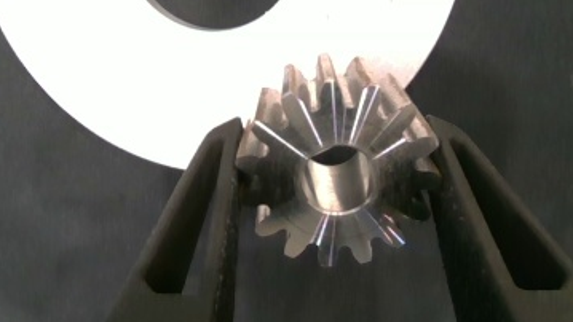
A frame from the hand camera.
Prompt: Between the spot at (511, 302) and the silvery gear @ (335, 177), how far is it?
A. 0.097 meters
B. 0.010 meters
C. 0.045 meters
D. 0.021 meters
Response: C

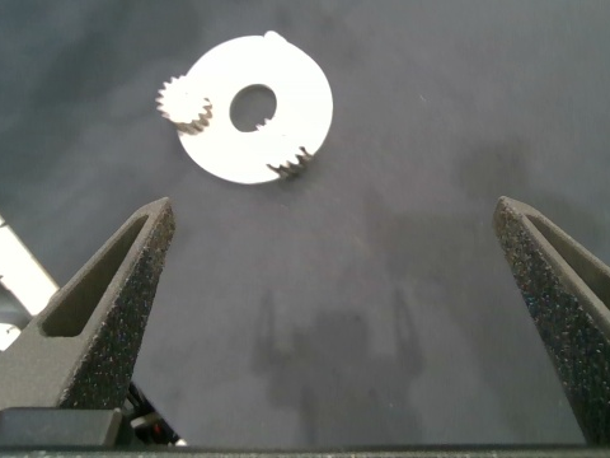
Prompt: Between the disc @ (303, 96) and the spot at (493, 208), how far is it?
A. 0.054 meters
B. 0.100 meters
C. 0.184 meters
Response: C

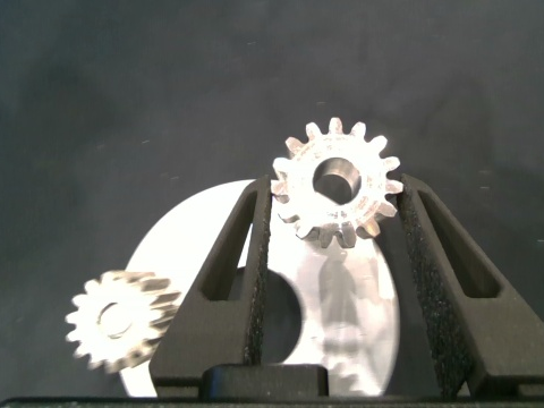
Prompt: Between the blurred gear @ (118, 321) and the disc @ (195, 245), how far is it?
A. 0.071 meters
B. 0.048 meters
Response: B

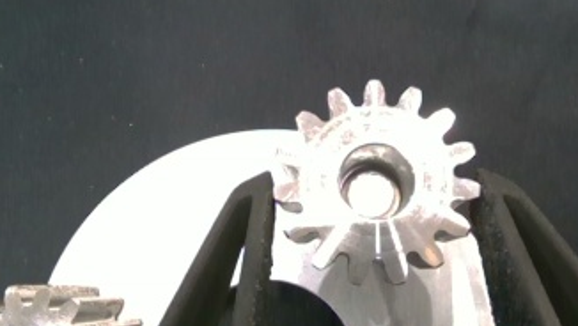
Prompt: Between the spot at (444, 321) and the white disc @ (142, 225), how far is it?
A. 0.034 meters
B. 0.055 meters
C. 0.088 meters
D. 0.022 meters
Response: C

